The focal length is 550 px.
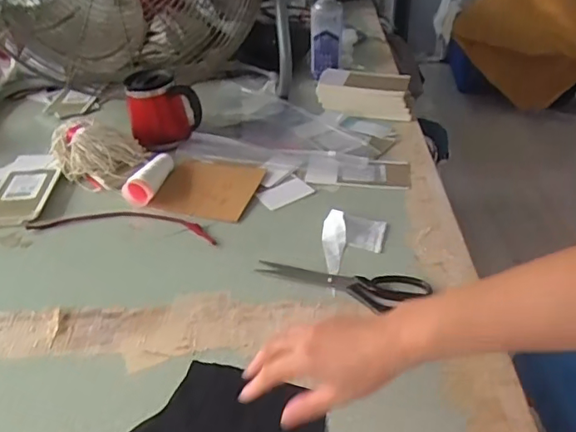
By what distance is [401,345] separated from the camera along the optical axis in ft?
1.337

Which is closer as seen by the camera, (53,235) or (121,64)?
(53,235)

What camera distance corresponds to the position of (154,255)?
0.738m

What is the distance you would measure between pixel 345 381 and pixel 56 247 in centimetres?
48.1

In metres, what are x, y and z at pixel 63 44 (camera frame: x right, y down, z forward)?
(-0.375, -0.287, 0.930)

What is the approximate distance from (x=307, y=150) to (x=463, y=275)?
34.0 centimetres

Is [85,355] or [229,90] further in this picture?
[229,90]

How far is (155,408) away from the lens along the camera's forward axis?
53.9cm

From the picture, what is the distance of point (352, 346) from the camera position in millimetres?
422

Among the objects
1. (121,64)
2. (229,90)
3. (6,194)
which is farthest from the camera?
(229,90)

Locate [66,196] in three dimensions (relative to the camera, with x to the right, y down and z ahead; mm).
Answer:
(-335, -29, 841)

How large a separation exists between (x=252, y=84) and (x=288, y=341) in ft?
2.315

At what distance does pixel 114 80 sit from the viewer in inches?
37.60

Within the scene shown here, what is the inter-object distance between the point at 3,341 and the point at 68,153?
32.3 centimetres

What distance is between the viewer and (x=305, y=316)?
62.4cm

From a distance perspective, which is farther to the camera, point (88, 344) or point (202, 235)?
point (202, 235)

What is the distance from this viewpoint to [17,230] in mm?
755

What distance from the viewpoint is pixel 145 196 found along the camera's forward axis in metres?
0.790

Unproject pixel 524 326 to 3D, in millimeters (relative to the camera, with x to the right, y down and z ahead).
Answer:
(172, 80, 392)

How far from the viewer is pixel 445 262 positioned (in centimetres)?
70.2

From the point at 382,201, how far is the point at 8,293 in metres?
0.524

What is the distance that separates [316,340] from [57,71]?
2.534 feet

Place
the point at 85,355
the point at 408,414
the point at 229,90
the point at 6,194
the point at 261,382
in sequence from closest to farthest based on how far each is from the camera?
the point at 261,382 → the point at 408,414 → the point at 85,355 → the point at 6,194 → the point at 229,90
